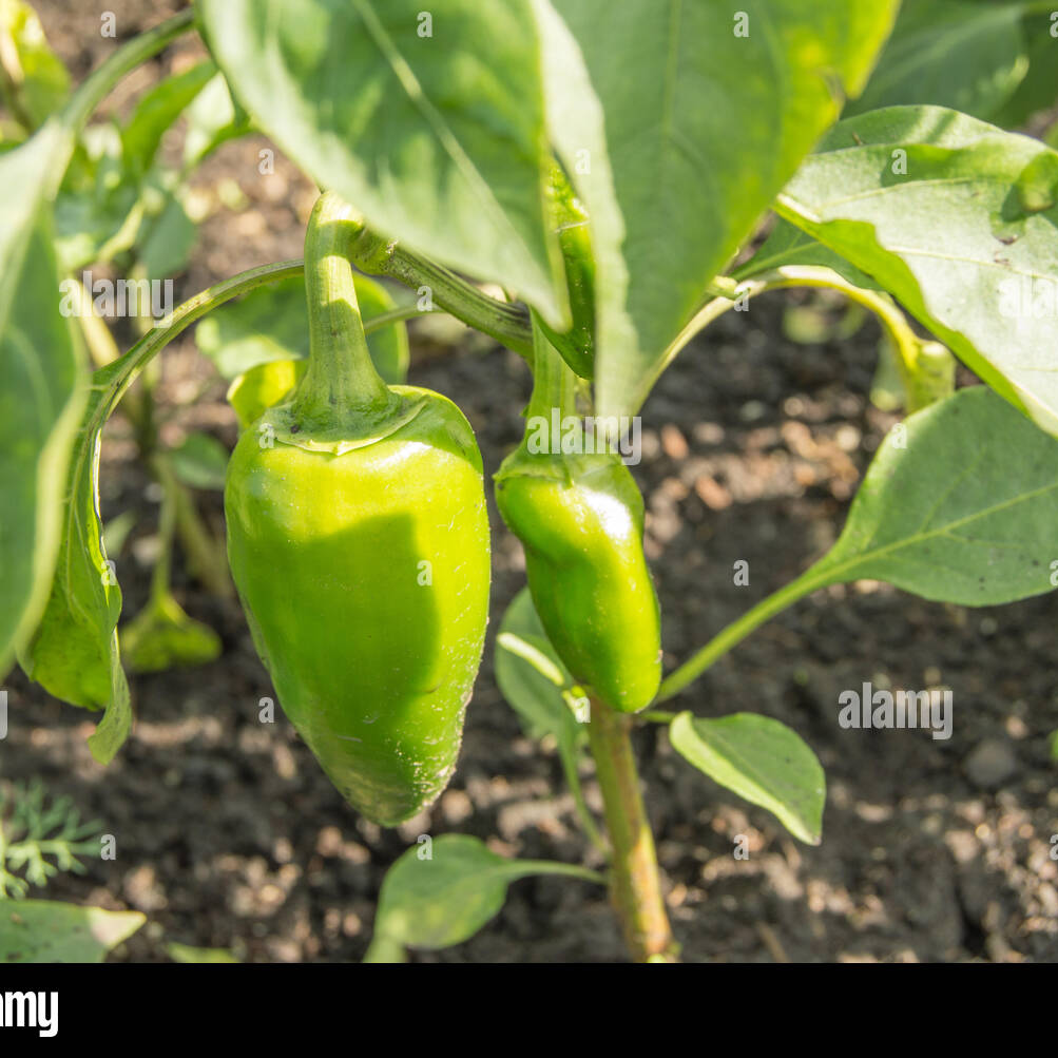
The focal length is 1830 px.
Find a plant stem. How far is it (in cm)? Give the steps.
Location: (630, 840)
Edges: (602, 703), (652, 961)
Size in pixels = sqrt((652 - 602)^2 + (961 - 703)^2) = 263 px
Actual size ≈ 5.6 cm
Depth = focal length * actual size / size in pixels = 1830 * 5.6 / 263 = 39.0 cm
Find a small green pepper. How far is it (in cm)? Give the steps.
Location: (363, 556)
Edges: (324, 194), (396, 820)
Size in pixels = sqrt((396 - 324)^2 + (820 - 194)^2) = 630 px
Actual size ≈ 10.5 cm
Depth = focal length * actual size / size in pixels = 1830 * 10.5 / 630 = 30.5 cm
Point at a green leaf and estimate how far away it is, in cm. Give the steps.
Location: (84, 595)
Edges: (100, 369), (100, 760)
Size in pixels = 760 - 369 = 391 px
Actual size ≈ 6.7 cm
Depth = focal length * actual size / size in pixels = 1830 * 6.7 / 391 = 31.4 cm
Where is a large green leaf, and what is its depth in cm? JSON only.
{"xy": [978, 508], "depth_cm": 37.5}
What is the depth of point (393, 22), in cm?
25.2
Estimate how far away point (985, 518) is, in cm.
37.4
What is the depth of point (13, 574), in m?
0.242
